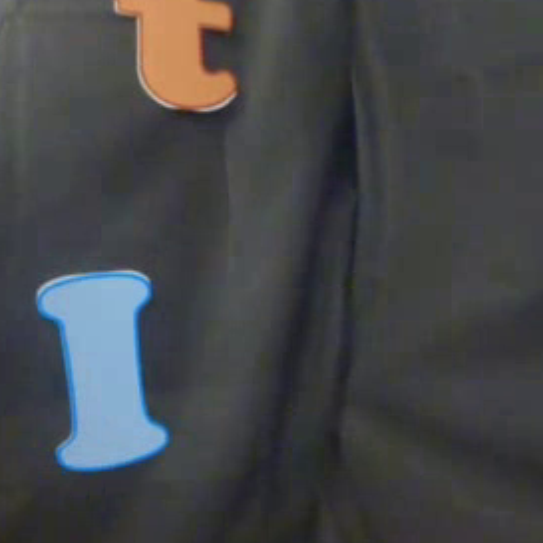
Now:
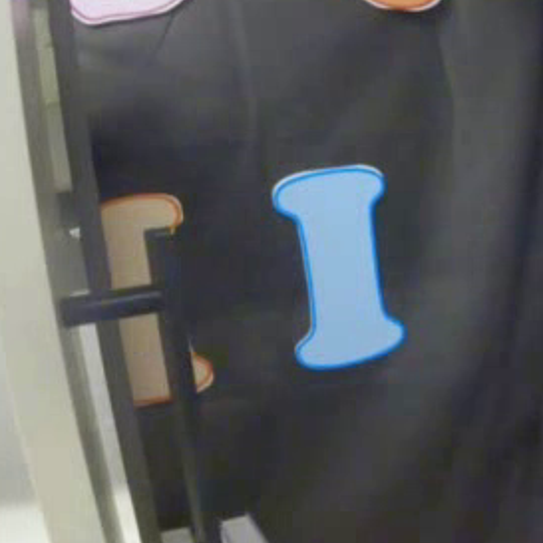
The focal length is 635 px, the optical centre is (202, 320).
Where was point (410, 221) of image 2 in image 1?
[178, 327]
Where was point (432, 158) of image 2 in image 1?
[204, 264]
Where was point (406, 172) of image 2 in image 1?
[176, 278]
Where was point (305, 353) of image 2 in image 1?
[65, 455]
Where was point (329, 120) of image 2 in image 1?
[101, 222]
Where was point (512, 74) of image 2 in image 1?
[296, 178]
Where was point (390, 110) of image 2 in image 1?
[166, 214]
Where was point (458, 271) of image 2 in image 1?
[226, 377]
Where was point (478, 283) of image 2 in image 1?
[244, 387]
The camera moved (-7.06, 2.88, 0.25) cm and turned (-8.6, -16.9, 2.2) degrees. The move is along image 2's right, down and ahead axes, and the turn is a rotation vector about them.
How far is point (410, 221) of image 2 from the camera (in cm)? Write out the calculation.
Match in image 1: (178, 327)
Lens distortion: too large to triangulate
Depth by eye ≈ 84.3 cm
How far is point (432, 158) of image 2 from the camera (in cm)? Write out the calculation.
Match in image 1: (204, 264)
Lens distortion: too large to triangulate
Depth by eye ≈ 82.7 cm
